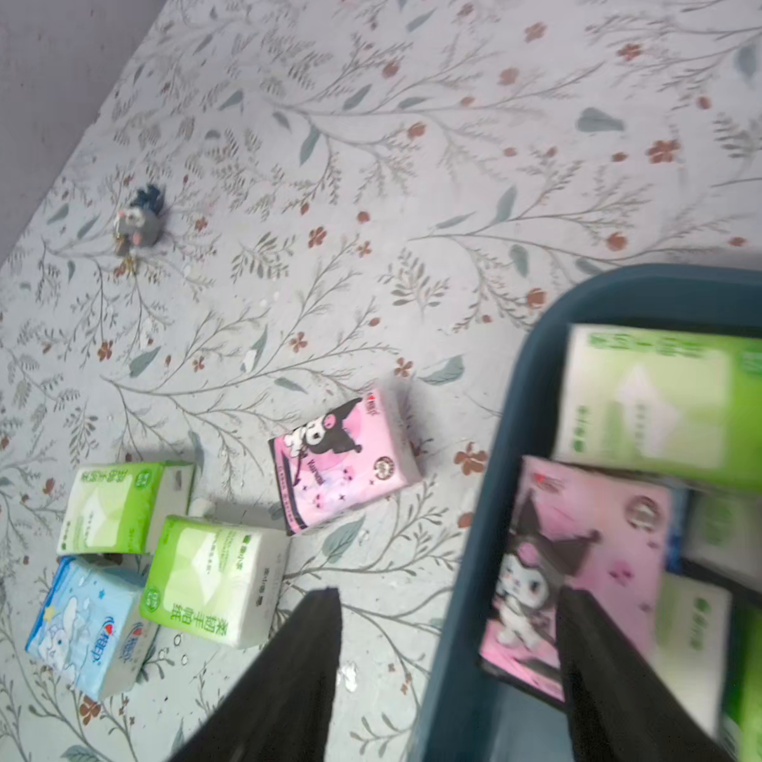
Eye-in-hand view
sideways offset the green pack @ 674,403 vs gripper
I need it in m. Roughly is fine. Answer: 0.08 m to the right
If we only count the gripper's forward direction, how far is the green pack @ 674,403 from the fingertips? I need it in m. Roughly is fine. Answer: 0.07 m
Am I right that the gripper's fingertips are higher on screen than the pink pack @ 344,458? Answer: no
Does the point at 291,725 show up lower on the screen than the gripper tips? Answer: yes
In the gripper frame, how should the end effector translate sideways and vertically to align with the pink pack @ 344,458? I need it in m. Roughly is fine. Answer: 0.05 m to the left and 0.05 m down
